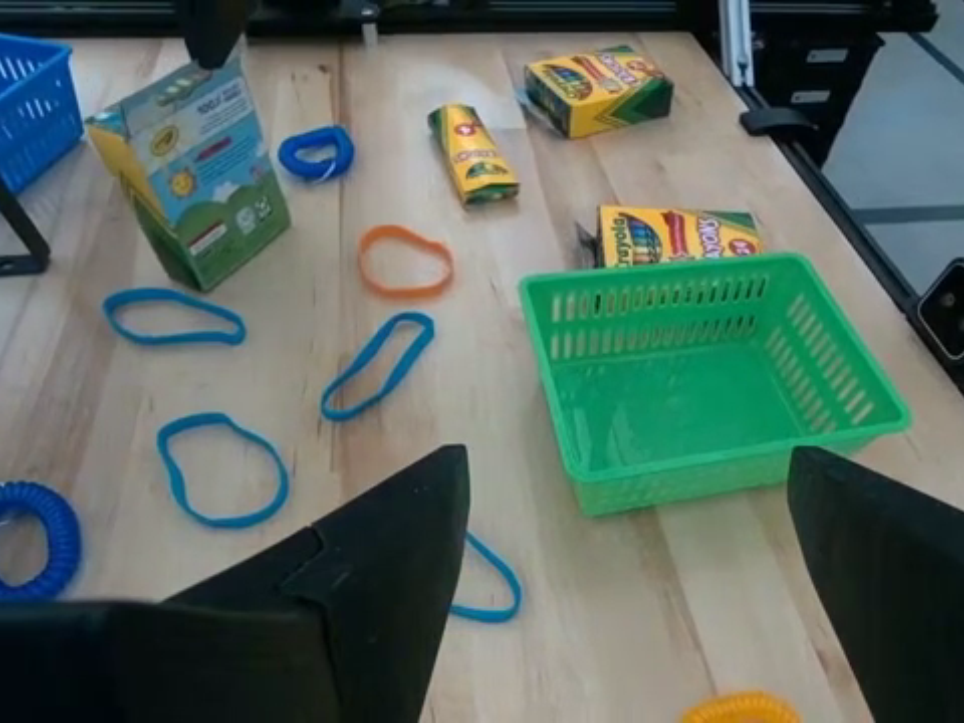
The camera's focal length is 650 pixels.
1. Fingertips to the yellow crayon box at x=599, y=91, what's the distance?
44.9 centimetres
2. Fingertips to the green basket at x=711, y=370, what's the distance?
25.5 centimetres
3. Fingertips to the blue coil at x=19, y=499, what's the distance?
29.2 centimetres
